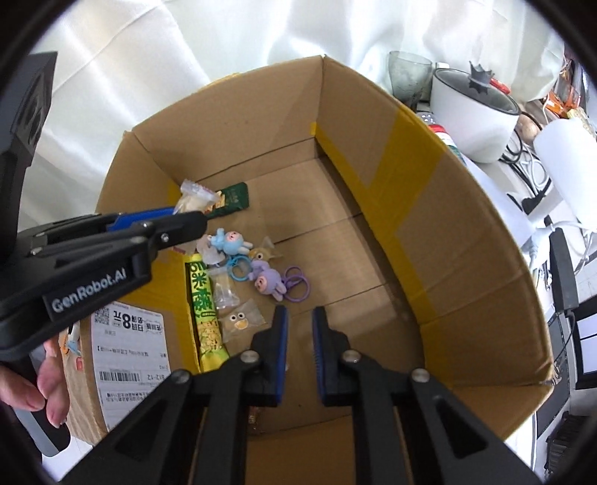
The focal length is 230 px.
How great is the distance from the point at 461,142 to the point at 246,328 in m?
0.414

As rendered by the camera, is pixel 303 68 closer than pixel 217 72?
Yes

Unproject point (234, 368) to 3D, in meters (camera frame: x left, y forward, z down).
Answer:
(0.023, 0.072, 0.041)

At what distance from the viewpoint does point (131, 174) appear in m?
0.181

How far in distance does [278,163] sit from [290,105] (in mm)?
92

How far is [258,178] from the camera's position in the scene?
0.317 meters

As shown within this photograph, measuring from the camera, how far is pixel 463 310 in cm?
11.5

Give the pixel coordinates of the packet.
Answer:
(196,196)

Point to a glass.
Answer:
(407,76)

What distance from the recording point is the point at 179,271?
0.729ft

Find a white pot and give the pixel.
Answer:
(474, 115)

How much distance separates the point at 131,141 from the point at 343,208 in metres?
0.272

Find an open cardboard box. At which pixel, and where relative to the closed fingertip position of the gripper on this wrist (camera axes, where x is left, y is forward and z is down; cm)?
(410, 209), offset (-8.0, 2.0, -6.8)

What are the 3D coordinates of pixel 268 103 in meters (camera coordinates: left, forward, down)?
(0.036, 0.221, -0.172)

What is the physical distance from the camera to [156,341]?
151 mm

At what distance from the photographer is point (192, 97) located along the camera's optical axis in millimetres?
183

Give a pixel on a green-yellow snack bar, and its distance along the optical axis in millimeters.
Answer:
(205, 317), 222 millimeters

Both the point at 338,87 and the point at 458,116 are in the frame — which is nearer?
the point at 338,87

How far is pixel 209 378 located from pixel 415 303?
16.4 cm

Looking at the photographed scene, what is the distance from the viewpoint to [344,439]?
12.7 centimetres

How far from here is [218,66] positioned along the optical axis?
207 millimetres

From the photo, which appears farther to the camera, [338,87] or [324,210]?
[324,210]
